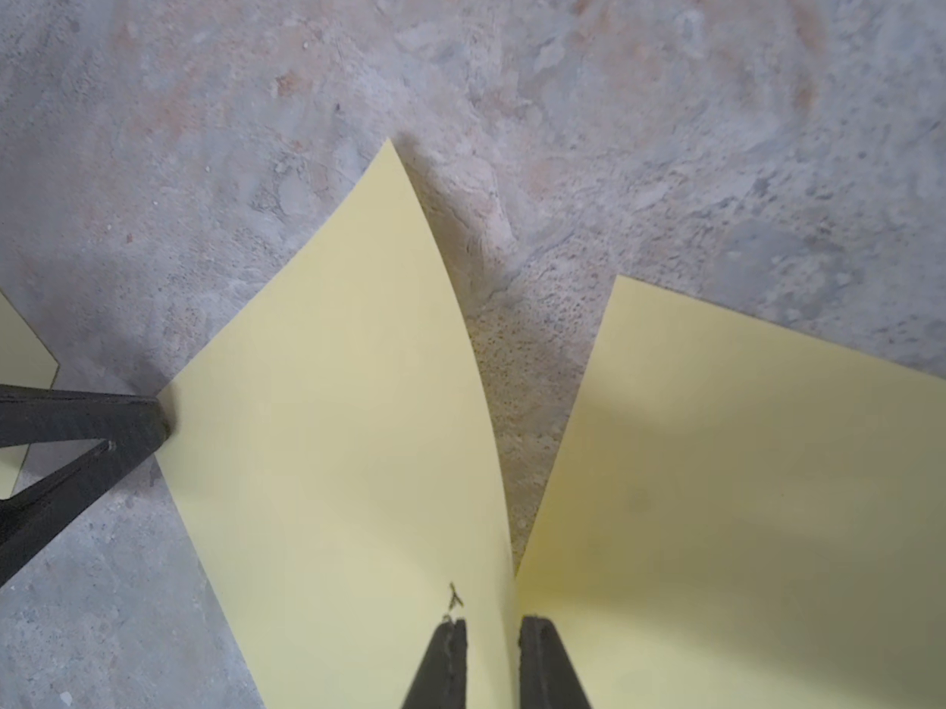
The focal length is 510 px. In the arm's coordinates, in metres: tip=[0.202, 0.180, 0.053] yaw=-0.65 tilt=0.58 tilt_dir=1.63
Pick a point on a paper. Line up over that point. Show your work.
Paper: pixel (329, 458)
Going straight down, the gripper lands at: (560, 550)
Error right in the image ≈ -0.073 m
Error up in the image ≈ 0.017 m
Image right, in the arm's axes = (cos(yaw), sin(yaw)) = (cos(-0.65), sin(-0.65)) = (0.796, -0.605)
Image up, in the arm's axes = (-sin(yaw), cos(yaw)) = (0.605, 0.796)
Move = error right * image right + error up * image up = -0.073 * (0.796, -0.605) + 0.017 * (0.605, 0.796) = (-0.048, 0.058) m
Target = tip + move = (0.202, 0.180) + (-0.048, 0.058) = (0.154, 0.238) m
Length of the move = sqrt((-0.048)^2 + 0.058^2) = 0.075 m
Lined up to begin with (within 0.02 m)? 0.075 >= 0.02, so no
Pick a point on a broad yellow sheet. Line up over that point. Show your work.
Broad yellow sheet: pixel (850, 568)
Going straight down, the gripper lands at: (560, 550)
Error right in the image ≈ 0.065 m
Error up in the image ≈ 0.007 m, ignoring height (the point only appears below the landing spot because of the viewpoint)
Image right, in the arm's axes = (cos(yaw), sin(yaw)) = (cos(-0.65), sin(-0.65)) = (0.796, -0.605)
Image up, in the arm's axes = (-sin(yaw), cos(yaw)) = (0.605, 0.796)
Move = error right * image right + error up * image up = 0.065 * (0.796, -0.605) + 0.007 * (0.605, 0.796) = (0.056, -0.034) m
Target = tip + move = (0.202, 0.180) + (0.056, -0.034) = (0.258, 0.146) m
Length of the move = sqrt(0.056^2 + (-0.034)^2) = 0.066 m
Lined up to begin with (within 0.02 m)? 0.066 >= 0.02, so no
